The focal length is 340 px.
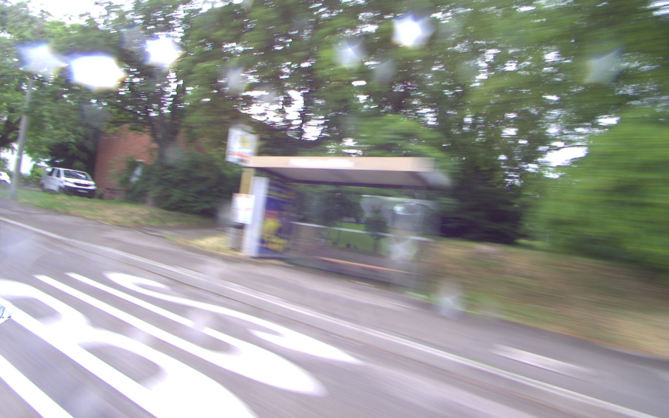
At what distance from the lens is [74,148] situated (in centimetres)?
2626

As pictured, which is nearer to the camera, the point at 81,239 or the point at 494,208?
the point at 81,239

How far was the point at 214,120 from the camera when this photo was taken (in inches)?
426

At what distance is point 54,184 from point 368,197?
79.9 feet

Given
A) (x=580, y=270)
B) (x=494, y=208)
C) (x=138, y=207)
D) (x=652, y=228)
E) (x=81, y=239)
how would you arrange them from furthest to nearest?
(x=494, y=208)
(x=138, y=207)
(x=81, y=239)
(x=580, y=270)
(x=652, y=228)

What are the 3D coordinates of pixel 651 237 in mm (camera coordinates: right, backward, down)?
(4726, -5149, 275)

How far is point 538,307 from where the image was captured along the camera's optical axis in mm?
6732

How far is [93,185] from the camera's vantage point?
2363 cm

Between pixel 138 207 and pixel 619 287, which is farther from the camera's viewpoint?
pixel 138 207

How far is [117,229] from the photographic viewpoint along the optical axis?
12314mm

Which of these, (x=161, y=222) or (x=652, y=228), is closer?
(x=652, y=228)

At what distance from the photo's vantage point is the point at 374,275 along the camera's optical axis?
8.41 m

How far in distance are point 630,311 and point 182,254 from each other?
9578 mm

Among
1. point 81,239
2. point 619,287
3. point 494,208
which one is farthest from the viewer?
point 494,208

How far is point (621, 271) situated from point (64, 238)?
1347 cm

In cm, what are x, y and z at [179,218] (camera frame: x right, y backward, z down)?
(-745, -1643, 3)

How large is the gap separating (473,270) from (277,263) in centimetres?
500

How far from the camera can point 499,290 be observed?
290 inches

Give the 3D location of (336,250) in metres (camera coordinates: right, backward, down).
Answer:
(0.02, -9.98, 0.90)

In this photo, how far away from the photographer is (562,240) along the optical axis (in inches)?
250

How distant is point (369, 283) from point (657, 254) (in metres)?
5.04

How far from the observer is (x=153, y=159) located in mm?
21092

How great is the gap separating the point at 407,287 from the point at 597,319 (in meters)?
3.48
